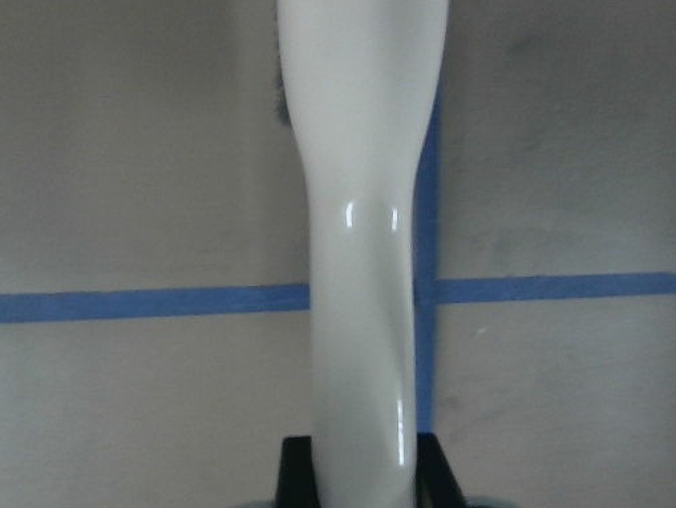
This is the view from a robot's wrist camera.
Of the pair the spot at pixel 555,271 and the spot at pixel 352,386, the one farther out is the spot at pixel 555,271.
Relative to the camera, the spot at pixel 340,478 sits at a depth of 145 millimeters.
Between the spot at pixel 23,57 and the spot at pixel 575,119, the one that lies farther from the camera is the spot at pixel 575,119.
